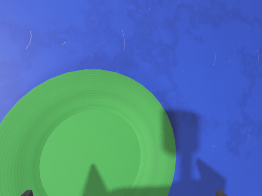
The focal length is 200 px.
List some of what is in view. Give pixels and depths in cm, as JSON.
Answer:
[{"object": "plate", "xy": [87, 139], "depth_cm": 20.3}]

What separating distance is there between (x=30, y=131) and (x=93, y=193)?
0.087 m

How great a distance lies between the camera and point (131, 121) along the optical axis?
22.2 centimetres

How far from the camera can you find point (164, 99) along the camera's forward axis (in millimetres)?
247

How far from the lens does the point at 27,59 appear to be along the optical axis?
7.33 inches

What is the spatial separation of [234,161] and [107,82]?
223 millimetres

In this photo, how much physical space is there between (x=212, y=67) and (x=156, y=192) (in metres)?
0.178

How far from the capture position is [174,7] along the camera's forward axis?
257mm

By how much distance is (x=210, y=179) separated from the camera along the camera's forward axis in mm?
274

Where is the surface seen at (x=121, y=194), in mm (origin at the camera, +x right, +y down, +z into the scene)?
(-11, 103, 216)

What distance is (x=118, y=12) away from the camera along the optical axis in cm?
22.5

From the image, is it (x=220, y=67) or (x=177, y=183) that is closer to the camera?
(x=177, y=183)

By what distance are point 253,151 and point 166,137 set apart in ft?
0.560

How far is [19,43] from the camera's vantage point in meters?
0.184

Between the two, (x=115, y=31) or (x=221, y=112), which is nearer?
(x=115, y=31)

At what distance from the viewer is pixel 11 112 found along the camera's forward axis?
0.545 ft

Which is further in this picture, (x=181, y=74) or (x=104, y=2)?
(x=181, y=74)

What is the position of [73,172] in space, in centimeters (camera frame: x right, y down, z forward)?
(-5.5, 7.2, 19.7)
